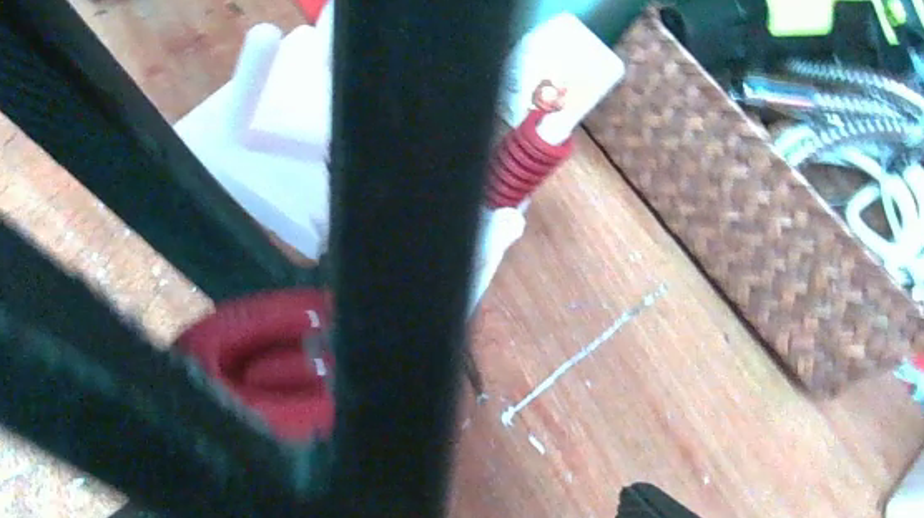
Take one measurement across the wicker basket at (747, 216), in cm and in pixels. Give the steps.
Actual size ~ 23.0 cm
Opposite edges: (625, 79), (882, 369)
Size in the image = sqrt((882 - 625)**2 + (369 - 79)**2) = 387 px
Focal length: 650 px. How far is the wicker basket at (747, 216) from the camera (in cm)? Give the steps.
Depth = focal length * actual size / size in the image = 650 * 23.0 / 387 = 38.6 cm
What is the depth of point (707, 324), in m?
0.41
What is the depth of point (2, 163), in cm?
25.4
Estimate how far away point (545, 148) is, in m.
0.31
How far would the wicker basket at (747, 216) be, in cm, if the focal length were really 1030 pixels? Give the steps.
Depth = focal length * actual size / size in the image = 1030 * 23.0 / 387 = 61.2 cm
